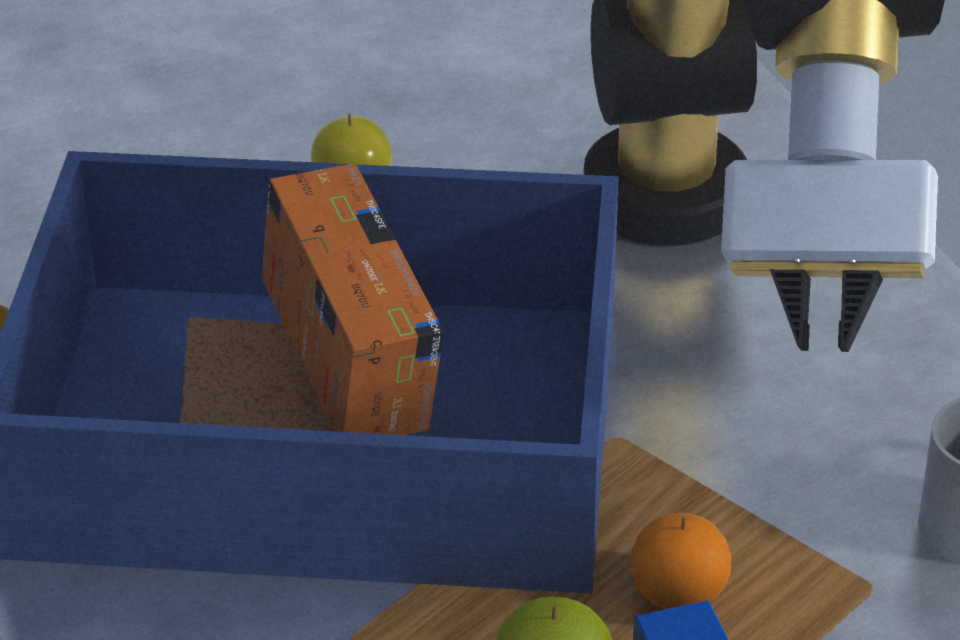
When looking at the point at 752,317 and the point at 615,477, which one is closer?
the point at 615,477

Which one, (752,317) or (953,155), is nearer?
(752,317)

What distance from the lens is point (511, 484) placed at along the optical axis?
1.584 meters

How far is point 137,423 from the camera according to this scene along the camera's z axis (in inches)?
62.62

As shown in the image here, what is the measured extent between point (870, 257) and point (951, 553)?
243 millimetres

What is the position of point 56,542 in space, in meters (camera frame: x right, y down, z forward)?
(-0.279, 0.147, 1.652)

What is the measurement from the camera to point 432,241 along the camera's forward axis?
6.013 ft

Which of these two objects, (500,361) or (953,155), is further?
(953,155)

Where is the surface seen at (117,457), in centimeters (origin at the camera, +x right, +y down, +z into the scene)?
(-23.1, 8.8, 159.9)

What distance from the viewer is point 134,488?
1.615 meters

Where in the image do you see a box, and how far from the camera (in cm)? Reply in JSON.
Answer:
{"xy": [350, 303], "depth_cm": 158.0}

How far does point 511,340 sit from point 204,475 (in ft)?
1.045

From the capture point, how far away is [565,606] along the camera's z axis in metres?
1.535

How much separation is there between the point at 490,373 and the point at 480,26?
47.0 centimetres

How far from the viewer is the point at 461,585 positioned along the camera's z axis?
5.395ft

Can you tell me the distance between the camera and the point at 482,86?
2102mm

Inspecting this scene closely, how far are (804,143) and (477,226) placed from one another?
1.131 feet

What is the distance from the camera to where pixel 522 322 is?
185.2 centimetres
